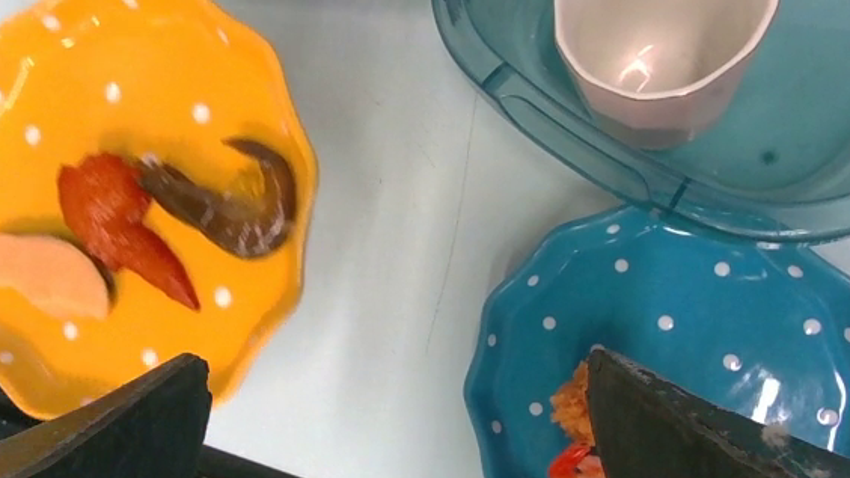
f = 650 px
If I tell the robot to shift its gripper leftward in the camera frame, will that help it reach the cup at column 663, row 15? No.
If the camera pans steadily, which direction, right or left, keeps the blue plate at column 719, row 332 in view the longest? Right.
